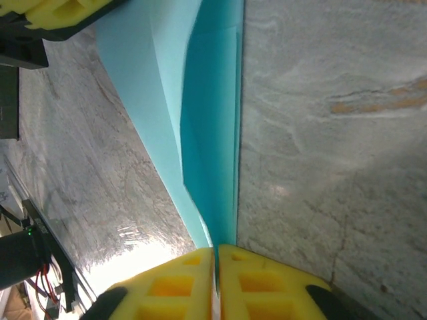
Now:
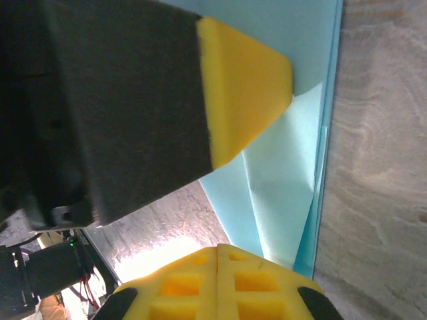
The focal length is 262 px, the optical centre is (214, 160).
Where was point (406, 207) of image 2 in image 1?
[318, 100]
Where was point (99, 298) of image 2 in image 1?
[55, 288]
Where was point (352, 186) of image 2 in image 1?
[268, 92]
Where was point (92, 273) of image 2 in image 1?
[50, 263]
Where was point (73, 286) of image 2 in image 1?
[31, 278]
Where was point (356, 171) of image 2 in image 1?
[271, 73]
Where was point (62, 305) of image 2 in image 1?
[29, 308]
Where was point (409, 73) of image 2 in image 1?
out of view
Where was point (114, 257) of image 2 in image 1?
[70, 240]
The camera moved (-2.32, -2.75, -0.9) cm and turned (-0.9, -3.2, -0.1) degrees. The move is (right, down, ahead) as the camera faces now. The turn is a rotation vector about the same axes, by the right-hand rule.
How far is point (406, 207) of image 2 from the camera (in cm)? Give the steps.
In image 1: (318, 100)
Lens distortion: small
Corrected for the turn = (318, 100) rotated by (0.9, 3.2, 0.1) degrees = (336, 94)
Disparity in y = 94 - 207 = -113 px
Pixels from centre = 94 - 160 = -66 px
Depth = (focal length * move down - pixels from centre * move ahead) / disparity = (262 * (-2.75) - (-66) * (-0.9)) / (-113) = (-720.5 - 59.4) / (-113) = -779.9 / (-113) = 6.9 cm
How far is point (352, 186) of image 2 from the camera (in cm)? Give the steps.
In image 1: (268, 92)
Lens distortion: small
Corrected for the turn = (268, 92) rotated by (0.9, 3.2, 0.1) degrees = (284, 87)
Disparity in y = 87 - 186 = -99 px
Pixels from centre = 87 - 160 = -73 px
Depth = (focal length * move down - pixels from centre * move ahead) / disparity = (262 * (-2.75) - (-73) * (-0.9)) / (-99) = (-720.5 - 65.7) / (-99) = -786.2 / (-99) = 7.9 cm
